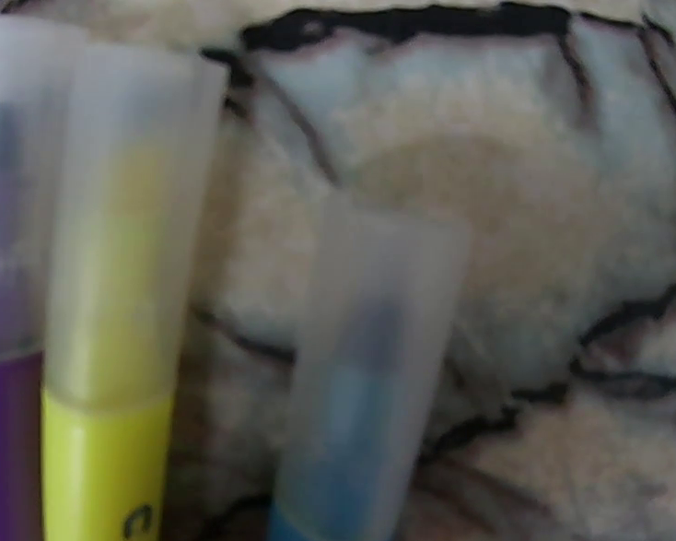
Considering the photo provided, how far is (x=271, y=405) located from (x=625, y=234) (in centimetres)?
4.8

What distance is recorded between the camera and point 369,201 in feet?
0.219

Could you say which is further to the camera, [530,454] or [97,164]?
[530,454]

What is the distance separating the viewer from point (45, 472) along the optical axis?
0.062 m

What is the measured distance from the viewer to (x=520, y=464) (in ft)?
0.249

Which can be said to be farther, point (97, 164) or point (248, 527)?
point (248, 527)

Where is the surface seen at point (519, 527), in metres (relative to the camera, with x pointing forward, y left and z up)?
(0.079, -0.026, -0.035)

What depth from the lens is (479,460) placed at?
7.5cm

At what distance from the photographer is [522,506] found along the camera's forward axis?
7.8cm

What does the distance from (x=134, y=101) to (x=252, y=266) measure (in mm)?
23

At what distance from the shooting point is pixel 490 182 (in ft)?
0.218

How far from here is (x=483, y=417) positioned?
0.242 ft

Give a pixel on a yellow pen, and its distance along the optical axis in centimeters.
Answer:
(105, 512), 6.0 centimeters

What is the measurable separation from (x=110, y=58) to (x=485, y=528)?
0.074 m

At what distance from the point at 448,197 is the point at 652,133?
0.089 ft

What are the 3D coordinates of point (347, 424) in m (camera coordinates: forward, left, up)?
(0.059, -0.001, -0.015)

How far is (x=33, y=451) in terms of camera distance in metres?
0.062
